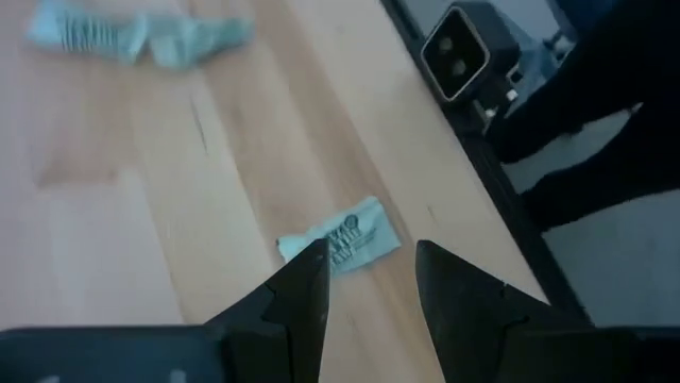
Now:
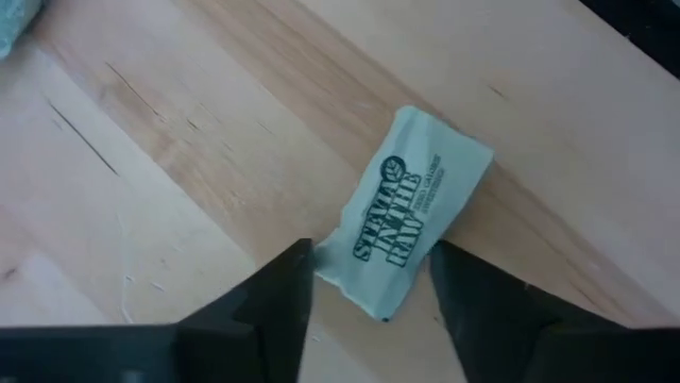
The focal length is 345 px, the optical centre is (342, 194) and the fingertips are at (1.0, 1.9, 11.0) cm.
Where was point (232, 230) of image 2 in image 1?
[258, 213]
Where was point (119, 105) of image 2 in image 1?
[230, 120]
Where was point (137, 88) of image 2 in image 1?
[245, 118]
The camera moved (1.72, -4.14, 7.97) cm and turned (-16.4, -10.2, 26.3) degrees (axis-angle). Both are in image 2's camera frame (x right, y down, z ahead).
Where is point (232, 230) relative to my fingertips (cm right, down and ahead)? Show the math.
Match in image 1: (258, 213)
Lens distortion: small
Corrected for the turn = (258, 213) rotated by (16.4, 10.2, -26.3) degrees = (313, 138)
Disparity in y = 138 - 230 = -92 px
Pixels from centre = 138 - 194 = -56 px
Depth = (focal length * move down - pixels from centre * move ahead) / disparity = (345 * (-4.14) - (-56) * 7.97) / (-92) = (-1428.3 - (-446.32)) / (-92) = -981.98 / (-92) = 10.7 cm
Right of the camera = (x - centre x) * depth / focal length = (232 - 342) * 10.7 / 345 = -3.4 cm
Down from the camera = (y - centre y) * depth / focal length = (230 - 194) * 10.7 / 345 = 1.1 cm
Offset = (right, down, depth) - fingertips = (-3.4, 1.1, 10.7) - (1.0, 1.9, 11.0) = (-4.4, -0.8, -0.3) cm
Between the fingers? maybe
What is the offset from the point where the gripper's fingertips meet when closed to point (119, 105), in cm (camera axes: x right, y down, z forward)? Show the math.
Match in image 1: (230, 120)
Lens distortion: small
Corrected for the turn = (230, 120) rotated by (16.4, 10.2, -26.3) degrees = (242, 65)
Disparity in x = 242 - 119 = 123 px
Pixels from centre = 242 - 342 = -100 px
Depth = (focal length * move right - pixels from centre * move ahead) / disparity = (345 * 1.72 - (-100) * 7.97) / 123 = (593.4 - (-797)) / 123 = 1390.4 / 123 = 11.3 cm
Right of the camera = (x - centre x) * depth / focal length = (119 - 342) * 11.3 / 345 = -7.3 cm
Down from the camera = (y - centre y) * depth / focal length = (105 - 194) * 11.3 / 345 = -2.9 cm
Offset = (right, down, depth) - fingertips = (-7.3, -2.9, 11.3) - (1.0, 1.9, 11.0) = (-8.3, -4.8, 0.3) cm
Between the fingers? no
